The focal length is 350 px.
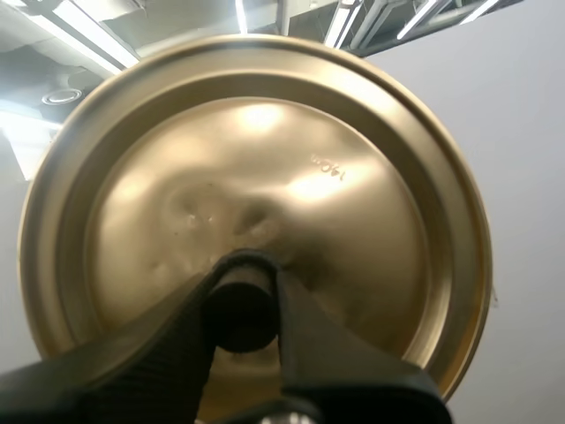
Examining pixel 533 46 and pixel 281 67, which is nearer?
pixel 281 67

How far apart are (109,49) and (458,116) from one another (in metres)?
1.487

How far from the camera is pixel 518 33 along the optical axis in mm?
388

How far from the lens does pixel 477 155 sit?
40.8cm

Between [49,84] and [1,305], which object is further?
[49,84]

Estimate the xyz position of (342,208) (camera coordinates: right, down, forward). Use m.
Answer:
(0.024, -0.001, 0.152)

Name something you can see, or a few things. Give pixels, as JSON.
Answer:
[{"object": "lid", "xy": [266, 169]}]

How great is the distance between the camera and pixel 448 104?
39.5cm

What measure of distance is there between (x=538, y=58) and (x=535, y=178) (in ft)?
0.457

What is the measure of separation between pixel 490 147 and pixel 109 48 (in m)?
1.523

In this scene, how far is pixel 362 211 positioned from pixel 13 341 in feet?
1.510

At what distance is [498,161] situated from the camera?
0.409m

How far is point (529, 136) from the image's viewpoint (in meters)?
0.408

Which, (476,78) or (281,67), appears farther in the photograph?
(476,78)

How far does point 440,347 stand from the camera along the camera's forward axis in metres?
0.150

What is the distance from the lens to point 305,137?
0.502 ft

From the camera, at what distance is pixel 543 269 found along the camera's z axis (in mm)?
428

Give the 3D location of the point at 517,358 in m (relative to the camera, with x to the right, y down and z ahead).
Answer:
(0.295, 0.190, 0.438)
